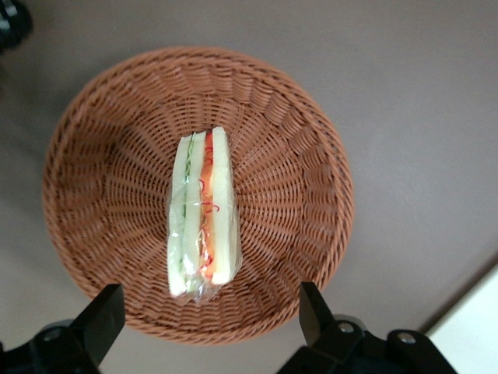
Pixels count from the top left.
camera-to-basket distance (centimetres)	30.1
